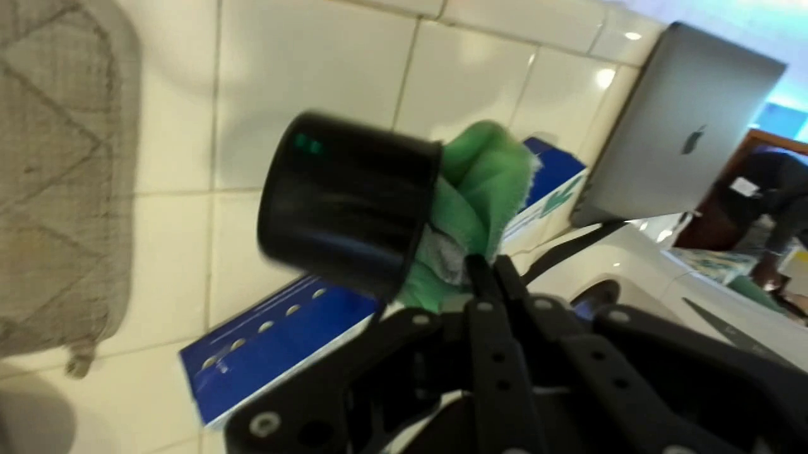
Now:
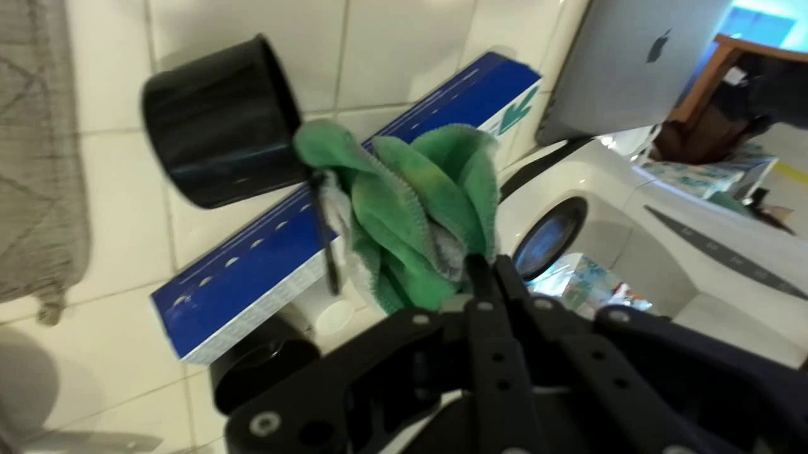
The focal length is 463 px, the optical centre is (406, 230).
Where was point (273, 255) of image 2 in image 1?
[304, 324]
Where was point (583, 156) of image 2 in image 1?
[616, 239]
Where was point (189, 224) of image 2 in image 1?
[226, 284]
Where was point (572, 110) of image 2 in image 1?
[607, 194]
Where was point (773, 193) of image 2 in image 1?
[795, 281]
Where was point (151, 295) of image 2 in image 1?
[180, 352]
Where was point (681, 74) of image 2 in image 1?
[715, 165]
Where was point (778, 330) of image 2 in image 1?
out of view
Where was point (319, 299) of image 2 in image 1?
hidden
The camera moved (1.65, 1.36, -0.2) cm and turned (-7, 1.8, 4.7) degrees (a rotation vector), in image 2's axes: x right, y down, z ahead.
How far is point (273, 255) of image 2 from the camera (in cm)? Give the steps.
In image 1: (304, 324)
Lens distortion: small
Without the rotation = (304, 324) rotated by (7, -1.8, -4.7) degrees = (296, 275)
Shift in x = 296 - 273 = 23 px
Pixels from centre = 296 - 406 = -110 px
Depth = (focal length · move right - pixels from centre · move ahead) / shift = (463 · 1.65 - (-110) · (-0.2)) / 23 = (763.95 - 22) / 23 = 741.95 / 23 = 32.3 cm
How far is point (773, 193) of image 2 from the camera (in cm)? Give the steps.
In image 1: (795, 281)
Lens distortion: small
Without the rotation = (795, 281) rotated by (7, -1.8, -4.7) degrees = (771, 193)
Shift in x = 771 - 773 = -2 px, too small to triangulate
Estimated depth ≈ 333.2 cm
